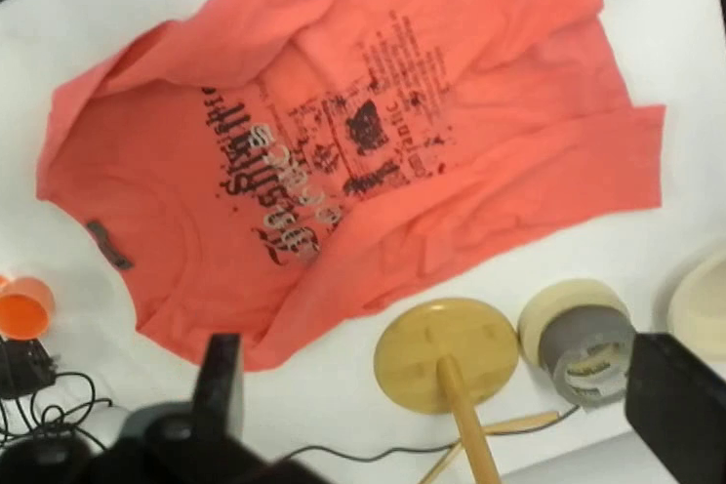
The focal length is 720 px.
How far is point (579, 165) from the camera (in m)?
0.69
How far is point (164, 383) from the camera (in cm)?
83.2
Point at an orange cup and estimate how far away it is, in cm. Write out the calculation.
Position in the image: (23, 304)
Edge pixels: (15, 338), (19, 277)
Span in the image = √((19 − 15)² + (338 − 277)²) = 61 px
Physical span ≈ 6.4 cm
Depth = focal length × physical span ÷ span in the image = 720 × 6.4 ÷ 61 = 75.5 cm
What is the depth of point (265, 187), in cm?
70.4
